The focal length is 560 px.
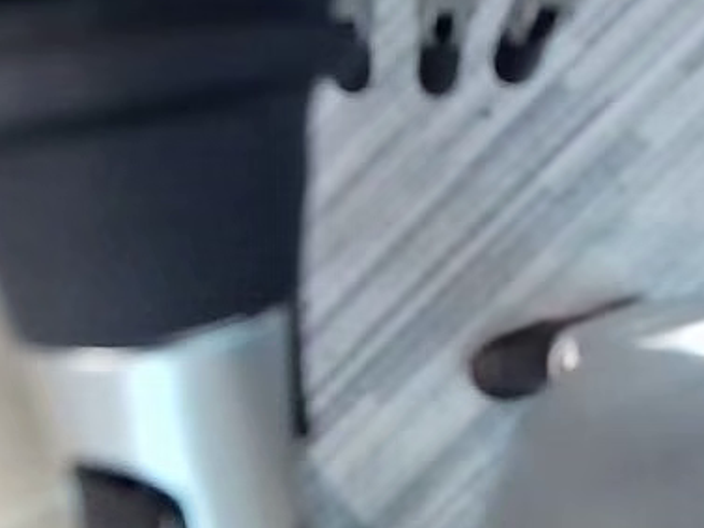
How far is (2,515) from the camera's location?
0.12m

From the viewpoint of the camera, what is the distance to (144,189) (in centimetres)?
5.1

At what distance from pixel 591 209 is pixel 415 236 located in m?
0.18

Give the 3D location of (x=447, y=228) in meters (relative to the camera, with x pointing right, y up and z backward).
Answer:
(0.103, 0.039, -0.605)

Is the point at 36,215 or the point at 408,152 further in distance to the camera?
the point at 408,152

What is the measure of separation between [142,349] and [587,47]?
0.64 m

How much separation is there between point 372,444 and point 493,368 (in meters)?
0.15

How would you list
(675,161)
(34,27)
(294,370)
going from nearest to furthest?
(34,27) → (294,370) → (675,161)

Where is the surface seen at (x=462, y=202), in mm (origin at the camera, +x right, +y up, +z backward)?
(119, 67, -604)

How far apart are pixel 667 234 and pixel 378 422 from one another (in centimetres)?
33.8

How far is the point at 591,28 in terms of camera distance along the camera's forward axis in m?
0.59

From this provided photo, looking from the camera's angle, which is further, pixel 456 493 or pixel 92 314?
pixel 456 493

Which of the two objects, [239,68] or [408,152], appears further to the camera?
[408,152]

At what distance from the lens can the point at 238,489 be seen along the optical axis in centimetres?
6.4

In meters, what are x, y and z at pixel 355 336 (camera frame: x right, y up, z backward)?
(0.004, -0.078, -0.623)

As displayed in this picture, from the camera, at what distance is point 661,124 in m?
0.55

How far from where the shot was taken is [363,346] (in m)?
0.62

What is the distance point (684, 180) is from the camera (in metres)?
0.53

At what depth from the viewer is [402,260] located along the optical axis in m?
0.62

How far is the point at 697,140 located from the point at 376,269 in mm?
343

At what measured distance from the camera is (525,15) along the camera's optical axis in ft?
0.43

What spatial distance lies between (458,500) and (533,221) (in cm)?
28.1

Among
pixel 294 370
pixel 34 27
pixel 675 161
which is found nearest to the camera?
pixel 34 27
